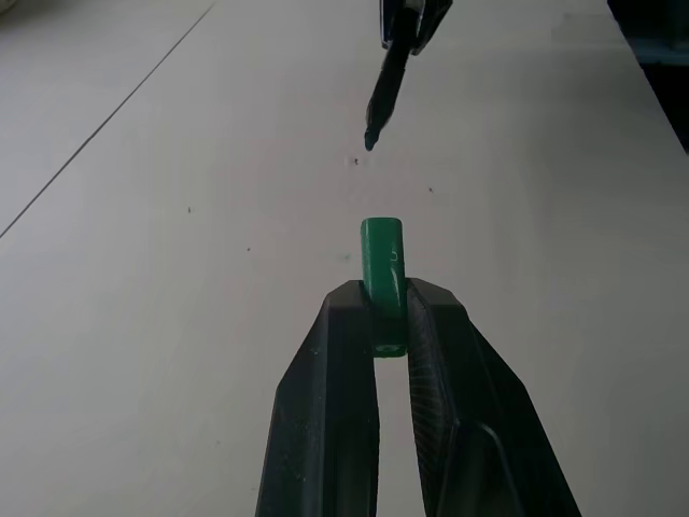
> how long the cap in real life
0.033m
